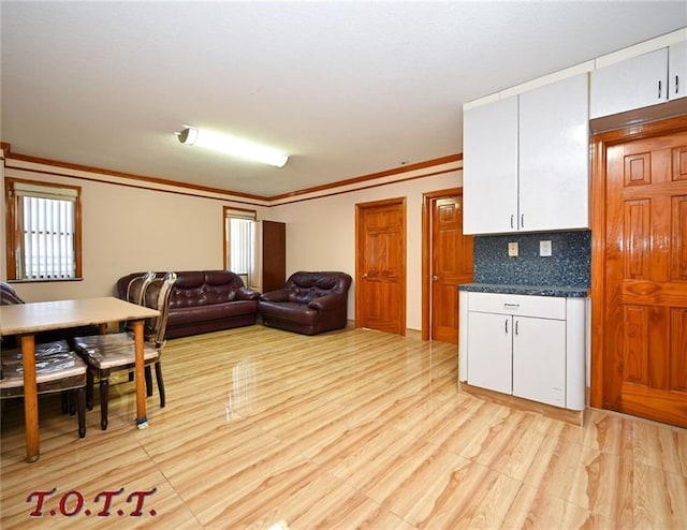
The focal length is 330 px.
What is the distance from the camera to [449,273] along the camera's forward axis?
4379 millimetres

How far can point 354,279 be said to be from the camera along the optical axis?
17.5ft

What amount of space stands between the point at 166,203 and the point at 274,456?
16.1 ft

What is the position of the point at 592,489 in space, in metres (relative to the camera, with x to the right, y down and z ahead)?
(1.19, 1.08, 1.57)

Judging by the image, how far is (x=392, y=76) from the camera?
237 cm

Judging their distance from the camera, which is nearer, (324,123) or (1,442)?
(1,442)

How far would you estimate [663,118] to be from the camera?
2.13 metres

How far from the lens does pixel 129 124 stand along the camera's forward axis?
319cm

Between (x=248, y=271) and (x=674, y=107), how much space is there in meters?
6.26

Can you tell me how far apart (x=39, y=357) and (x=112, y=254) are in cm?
324

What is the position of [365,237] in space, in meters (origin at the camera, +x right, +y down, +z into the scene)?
(0.36, -0.45, 5.30)

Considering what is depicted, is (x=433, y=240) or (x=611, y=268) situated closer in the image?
(x=611, y=268)

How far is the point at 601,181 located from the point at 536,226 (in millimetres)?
533

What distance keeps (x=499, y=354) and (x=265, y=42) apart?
105 inches

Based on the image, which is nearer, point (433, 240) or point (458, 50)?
point (458, 50)

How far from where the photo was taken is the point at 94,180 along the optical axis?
4.74 m

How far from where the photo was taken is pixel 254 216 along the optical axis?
22.1 feet

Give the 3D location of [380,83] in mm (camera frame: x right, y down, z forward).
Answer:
(279, -1371, 2453)

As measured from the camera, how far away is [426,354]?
3.85m

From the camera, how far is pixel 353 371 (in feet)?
10.6

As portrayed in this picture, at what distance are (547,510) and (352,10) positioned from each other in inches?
103

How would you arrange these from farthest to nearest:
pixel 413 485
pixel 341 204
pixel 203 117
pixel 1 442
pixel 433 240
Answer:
pixel 341 204 > pixel 433 240 > pixel 203 117 > pixel 1 442 > pixel 413 485

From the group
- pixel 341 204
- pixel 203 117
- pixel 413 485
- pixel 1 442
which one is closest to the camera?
pixel 413 485
